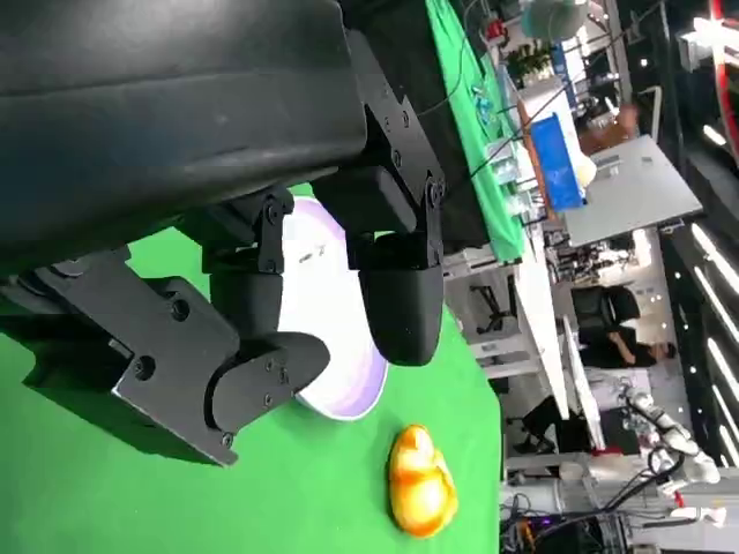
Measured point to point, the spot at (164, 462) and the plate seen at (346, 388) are 185 millimetres apart.
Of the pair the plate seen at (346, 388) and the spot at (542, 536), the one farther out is the spot at (542, 536).
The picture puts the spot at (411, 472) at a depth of 431 millimetres.
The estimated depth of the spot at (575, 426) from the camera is 2857 millimetres.
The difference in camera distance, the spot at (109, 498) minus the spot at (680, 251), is -4749 millimetres.
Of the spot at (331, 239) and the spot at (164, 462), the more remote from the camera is the spot at (331, 239).
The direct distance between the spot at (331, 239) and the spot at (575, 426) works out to 2898 millimetres.
